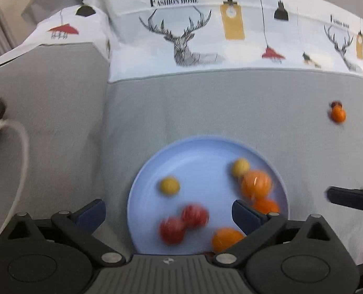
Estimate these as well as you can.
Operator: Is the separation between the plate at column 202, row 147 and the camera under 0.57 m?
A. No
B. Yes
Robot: B. Yes
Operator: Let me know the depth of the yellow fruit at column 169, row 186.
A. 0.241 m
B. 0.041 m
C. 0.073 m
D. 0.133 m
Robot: A. 0.241 m
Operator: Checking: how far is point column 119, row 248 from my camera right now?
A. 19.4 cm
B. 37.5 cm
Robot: A. 19.4 cm
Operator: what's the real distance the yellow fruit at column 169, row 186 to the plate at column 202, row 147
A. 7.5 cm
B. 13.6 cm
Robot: A. 7.5 cm
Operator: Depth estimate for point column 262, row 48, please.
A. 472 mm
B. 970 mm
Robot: A. 472 mm
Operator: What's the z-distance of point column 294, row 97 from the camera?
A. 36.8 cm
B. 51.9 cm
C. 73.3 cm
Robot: A. 36.8 cm
